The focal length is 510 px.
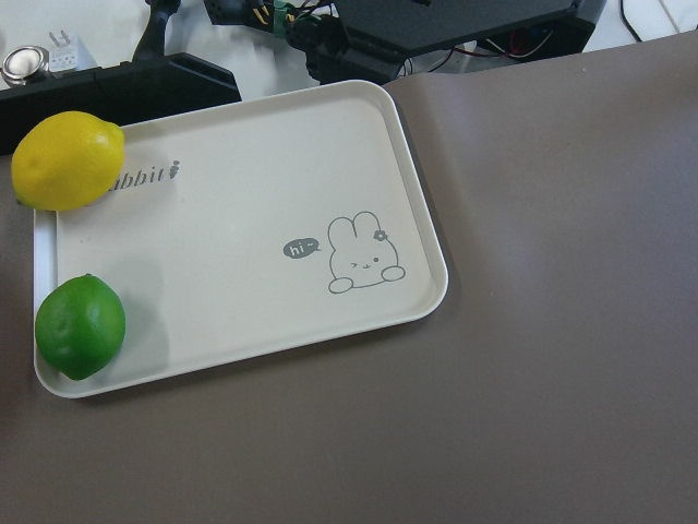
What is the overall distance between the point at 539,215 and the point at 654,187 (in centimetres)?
10.1

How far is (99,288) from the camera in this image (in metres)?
0.36

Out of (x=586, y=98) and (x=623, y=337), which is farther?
(x=586, y=98)

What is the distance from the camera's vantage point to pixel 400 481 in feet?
1.12

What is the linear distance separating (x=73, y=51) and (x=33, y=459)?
0.43 meters

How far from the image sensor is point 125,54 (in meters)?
0.61

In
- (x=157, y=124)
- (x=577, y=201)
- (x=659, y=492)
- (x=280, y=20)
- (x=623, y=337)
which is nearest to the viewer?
(x=659, y=492)

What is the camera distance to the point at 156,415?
0.36 metres

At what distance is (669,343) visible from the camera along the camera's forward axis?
1.211ft

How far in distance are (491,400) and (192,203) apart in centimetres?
27.9

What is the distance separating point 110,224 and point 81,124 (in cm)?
7.9

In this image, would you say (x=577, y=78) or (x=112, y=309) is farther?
(x=577, y=78)

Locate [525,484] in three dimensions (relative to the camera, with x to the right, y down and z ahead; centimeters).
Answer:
(11.7, 14.6, 33.8)

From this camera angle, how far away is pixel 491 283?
389 millimetres

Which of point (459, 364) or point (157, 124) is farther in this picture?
point (157, 124)

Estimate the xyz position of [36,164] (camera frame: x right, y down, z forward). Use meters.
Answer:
(-0.231, -0.074, 0.373)

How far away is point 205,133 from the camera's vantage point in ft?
1.45

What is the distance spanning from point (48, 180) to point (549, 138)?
401mm

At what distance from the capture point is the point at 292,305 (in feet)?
1.26

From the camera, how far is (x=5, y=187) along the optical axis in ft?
1.41

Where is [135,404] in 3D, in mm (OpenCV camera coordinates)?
(-153, 100, 363)

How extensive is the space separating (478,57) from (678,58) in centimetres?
19.7

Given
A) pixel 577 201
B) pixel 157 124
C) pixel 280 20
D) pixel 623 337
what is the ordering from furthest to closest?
1. pixel 280 20
2. pixel 157 124
3. pixel 577 201
4. pixel 623 337
